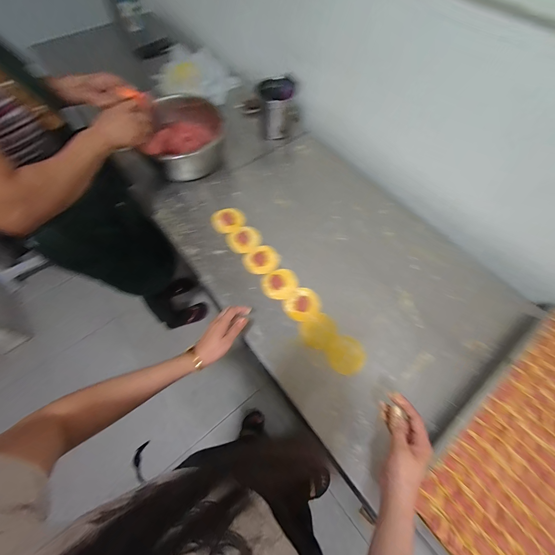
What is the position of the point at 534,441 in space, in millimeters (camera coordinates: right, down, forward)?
(471, 301, 465)

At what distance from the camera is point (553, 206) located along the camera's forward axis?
59.6 cm

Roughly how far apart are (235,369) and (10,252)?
4.005 ft

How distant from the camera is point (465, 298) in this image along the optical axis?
667 millimetres

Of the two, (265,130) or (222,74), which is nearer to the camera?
(265,130)

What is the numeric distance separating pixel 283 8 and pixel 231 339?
67.21 inches

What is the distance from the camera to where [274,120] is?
32.34 inches

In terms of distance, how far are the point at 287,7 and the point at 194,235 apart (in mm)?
1387

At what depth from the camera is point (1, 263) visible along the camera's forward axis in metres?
1.235

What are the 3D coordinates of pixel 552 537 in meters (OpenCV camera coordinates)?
(0.445, 0.420, 0.409)

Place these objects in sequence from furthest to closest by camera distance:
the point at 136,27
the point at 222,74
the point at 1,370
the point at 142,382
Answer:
the point at 1,370, the point at 136,27, the point at 222,74, the point at 142,382

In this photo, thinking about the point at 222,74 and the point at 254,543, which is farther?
the point at 222,74

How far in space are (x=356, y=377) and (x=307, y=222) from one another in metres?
0.419

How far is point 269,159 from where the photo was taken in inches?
33.24

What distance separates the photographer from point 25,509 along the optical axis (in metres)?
0.176

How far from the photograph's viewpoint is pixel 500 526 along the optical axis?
0.415m

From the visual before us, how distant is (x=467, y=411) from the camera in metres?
0.473

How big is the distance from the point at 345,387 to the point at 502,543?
311 mm

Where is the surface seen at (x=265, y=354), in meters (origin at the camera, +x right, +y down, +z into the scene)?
(-0.027, 0.174, 0.570)

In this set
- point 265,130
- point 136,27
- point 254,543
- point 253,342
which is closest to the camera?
point 254,543

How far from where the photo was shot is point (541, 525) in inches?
16.40

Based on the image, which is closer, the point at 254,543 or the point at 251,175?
the point at 254,543

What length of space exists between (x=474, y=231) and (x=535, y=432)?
0.481 m
